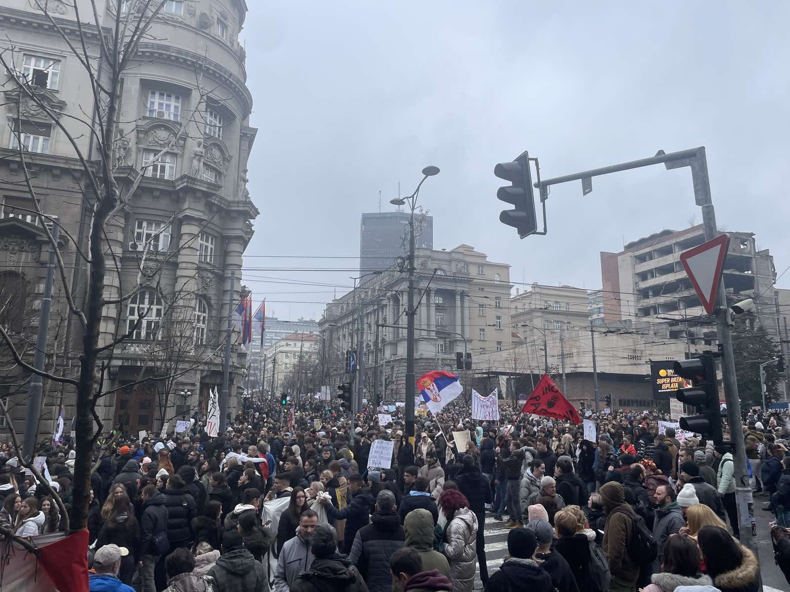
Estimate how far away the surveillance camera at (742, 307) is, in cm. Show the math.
Endpoints: (730, 309), (754, 301)
True span: about 29.0 cm
Apparent span = sqrt((754 - 730)^2 + (309 - 301)^2) = 25 px
Focal length: about 570 px
Depth = focal length * true span / apparent span = 570 * 29.0 / 25 = 661.2 cm
